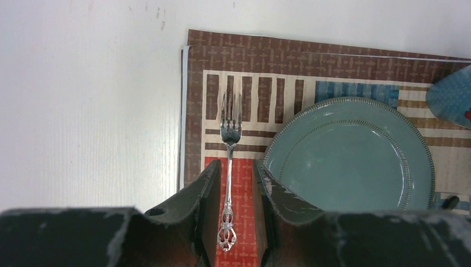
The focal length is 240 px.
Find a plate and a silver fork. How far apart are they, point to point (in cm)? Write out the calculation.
Plate: pixel (349, 157), depth ~ 30.2 cm
Silver fork: pixel (231, 119), depth ~ 30.1 cm
Offset in the image plane ~ 15.6 cm
Depth offset = 30.2 - 30.1 = 0.1 cm
Straight-line distance = sqrt(offset in the image plane**2 + depth offset**2) = sqrt(15.6**2 + 0.1**2) = 15.6 cm
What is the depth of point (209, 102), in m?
0.30
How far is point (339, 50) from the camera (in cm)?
29.5
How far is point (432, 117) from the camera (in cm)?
30.9
